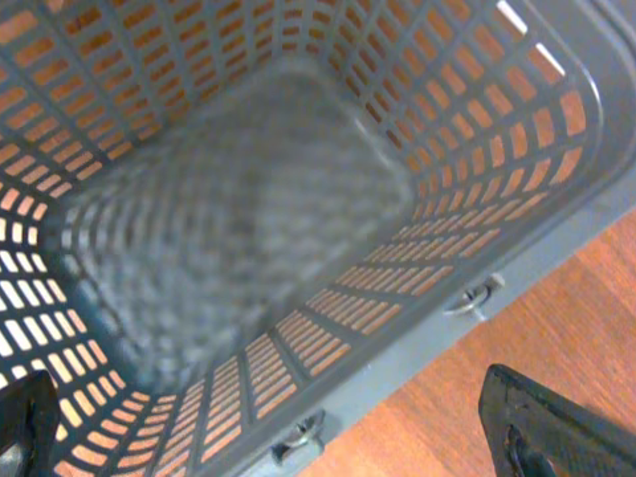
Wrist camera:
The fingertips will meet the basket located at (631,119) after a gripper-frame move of 18.6 centimetres to the right, 3.1 centimetres up and 15.5 centimetres forward.
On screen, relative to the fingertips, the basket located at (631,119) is higher.
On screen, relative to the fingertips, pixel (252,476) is lower.
